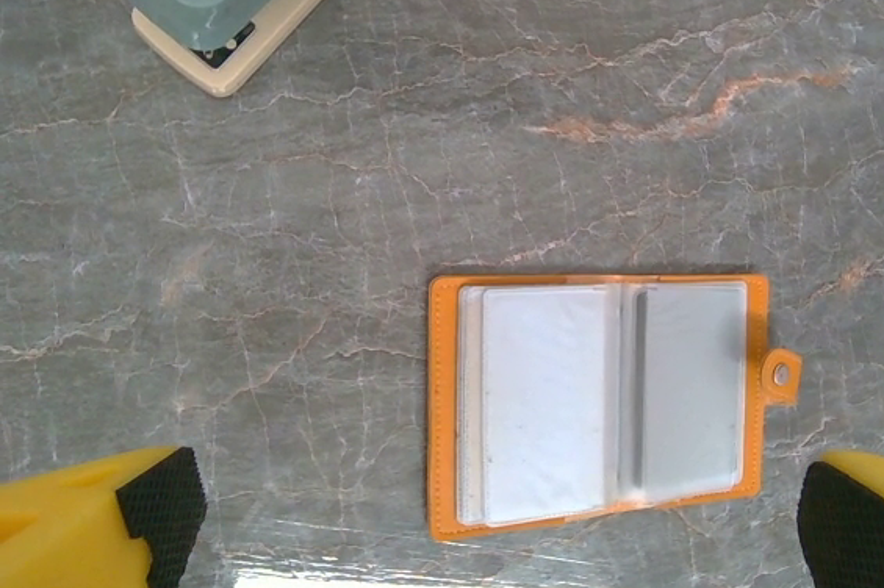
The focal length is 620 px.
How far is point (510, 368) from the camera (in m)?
0.245
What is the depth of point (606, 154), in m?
0.267
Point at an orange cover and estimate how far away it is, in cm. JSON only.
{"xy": [773, 369], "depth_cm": 26.1}
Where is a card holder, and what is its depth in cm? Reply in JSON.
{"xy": [589, 396], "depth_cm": 25.5}
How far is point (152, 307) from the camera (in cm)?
21.7
